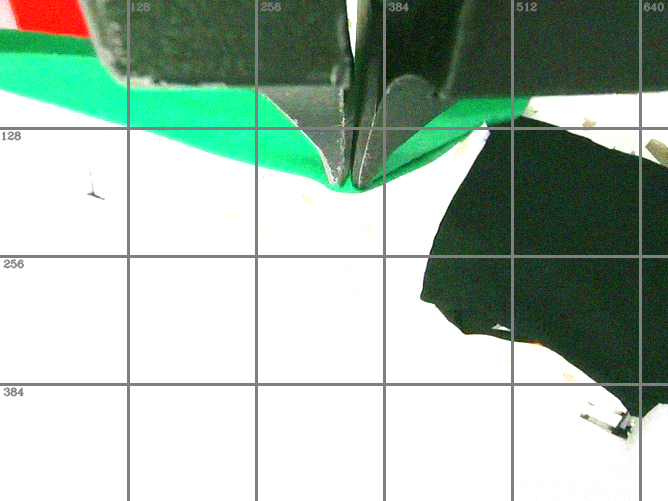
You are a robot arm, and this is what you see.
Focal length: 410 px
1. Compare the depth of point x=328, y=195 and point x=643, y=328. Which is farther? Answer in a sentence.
Between point x=328, y=195 and point x=643, y=328, the more distant from the lens is point x=328, y=195.
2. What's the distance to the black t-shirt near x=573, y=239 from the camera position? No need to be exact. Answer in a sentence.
In this image, the depth of the black t-shirt near x=573, y=239 is roughly 38 cm.
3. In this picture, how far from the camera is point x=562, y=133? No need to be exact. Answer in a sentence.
The estimated depth of point x=562, y=133 from the camera is 38 cm.
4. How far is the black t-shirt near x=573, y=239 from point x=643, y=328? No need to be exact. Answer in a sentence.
A straight line from the black t-shirt near x=573, y=239 to point x=643, y=328 would be 9 cm long.
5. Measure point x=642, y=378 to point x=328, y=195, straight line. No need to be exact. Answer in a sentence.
The real-world distance between point x=642, y=378 and point x=328, y=195 is approximately 43 cm.
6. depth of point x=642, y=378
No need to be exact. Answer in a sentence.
Point x=642, y=378 appears at a camera distance of 34 cm.
